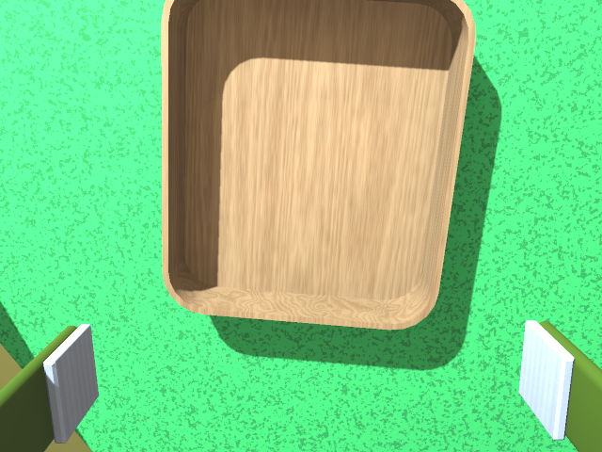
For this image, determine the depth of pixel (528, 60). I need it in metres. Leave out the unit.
0.362
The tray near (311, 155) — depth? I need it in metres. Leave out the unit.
0.384
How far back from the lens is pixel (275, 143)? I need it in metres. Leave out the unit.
0.382
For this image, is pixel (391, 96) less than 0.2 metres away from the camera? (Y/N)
N
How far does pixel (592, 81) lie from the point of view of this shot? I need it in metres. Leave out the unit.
0.364
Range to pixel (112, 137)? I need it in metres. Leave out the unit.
0.390
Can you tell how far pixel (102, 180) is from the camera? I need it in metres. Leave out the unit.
0.399
